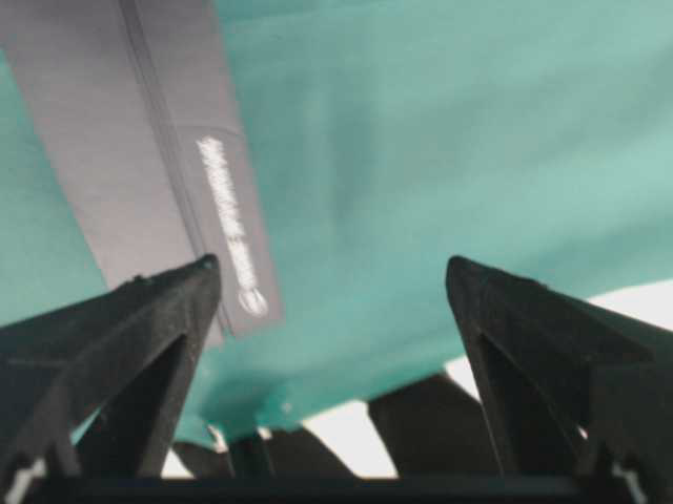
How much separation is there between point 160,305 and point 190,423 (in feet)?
0.93

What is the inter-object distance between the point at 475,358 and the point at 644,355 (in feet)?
0.17

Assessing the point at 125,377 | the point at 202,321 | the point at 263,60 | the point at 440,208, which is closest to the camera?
the point at 125,377

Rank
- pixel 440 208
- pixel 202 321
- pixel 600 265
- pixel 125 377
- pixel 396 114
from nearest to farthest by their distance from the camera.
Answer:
pixel 125 377 → pixel 202 321 → pixel 396 114 → pixel 440 208 → pixel 600 265

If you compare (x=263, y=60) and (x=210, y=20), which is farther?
(x=263, y=60)

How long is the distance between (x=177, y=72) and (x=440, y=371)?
0.31 m

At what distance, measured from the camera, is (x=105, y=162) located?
19.4 cm

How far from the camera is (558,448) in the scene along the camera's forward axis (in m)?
0.12

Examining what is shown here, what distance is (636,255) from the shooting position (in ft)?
1.48

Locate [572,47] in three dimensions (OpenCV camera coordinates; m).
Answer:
(0.123, -0.100, 0.334)

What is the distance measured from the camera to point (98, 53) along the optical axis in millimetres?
175

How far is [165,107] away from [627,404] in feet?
0.48

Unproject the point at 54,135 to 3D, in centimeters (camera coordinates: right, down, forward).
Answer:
(-7.5, -3.1, 18.5)

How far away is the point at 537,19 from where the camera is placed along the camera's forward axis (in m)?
0.32

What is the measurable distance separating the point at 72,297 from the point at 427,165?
189 mm

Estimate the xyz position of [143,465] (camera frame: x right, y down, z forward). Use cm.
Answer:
(-3.4, 4.0, 12.4)

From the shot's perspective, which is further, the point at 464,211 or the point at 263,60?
the point at 464,211

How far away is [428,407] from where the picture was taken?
46.2 cm

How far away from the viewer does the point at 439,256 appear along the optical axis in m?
0.39

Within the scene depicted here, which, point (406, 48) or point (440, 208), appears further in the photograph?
point (440, 208)

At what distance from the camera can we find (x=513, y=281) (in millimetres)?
136

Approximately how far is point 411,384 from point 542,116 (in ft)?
0.63

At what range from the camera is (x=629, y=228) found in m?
0.43
